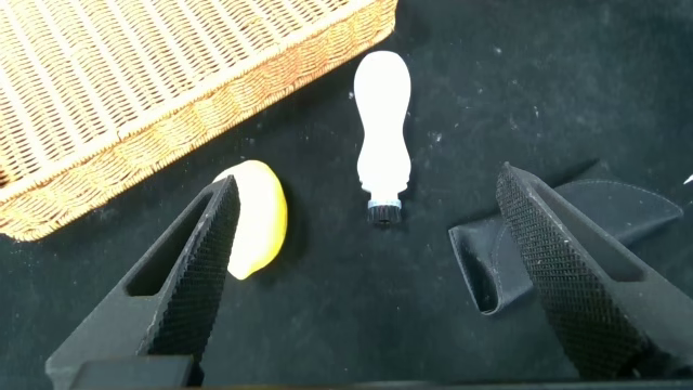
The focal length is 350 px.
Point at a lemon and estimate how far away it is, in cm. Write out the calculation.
Location: (261, 229)
Edge pixels: (246, 162), (261, 268)
Size in pixels = √((261 - 246)² + (268 - 162)²) = 107 px
Physical size ≈ 8.2 cm
Depth = focal length × physical size / size in pixels = 350 × 8.2 / 107 = 26.8 cm
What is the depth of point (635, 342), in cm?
6.6
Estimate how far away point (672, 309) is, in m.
0.07
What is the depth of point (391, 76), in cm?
30.5
